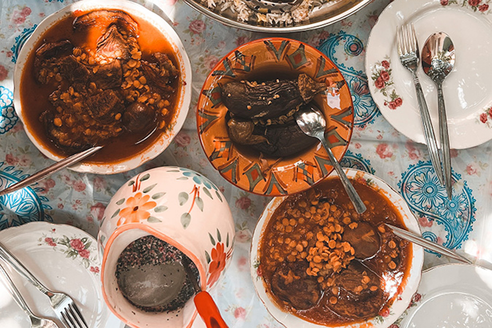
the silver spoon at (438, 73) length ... 0.20 m
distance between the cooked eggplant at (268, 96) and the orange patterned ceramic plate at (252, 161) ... 0.08 m
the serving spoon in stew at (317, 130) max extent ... 0.14 m
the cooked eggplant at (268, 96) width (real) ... 0.04 m
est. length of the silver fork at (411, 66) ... 0.20 m
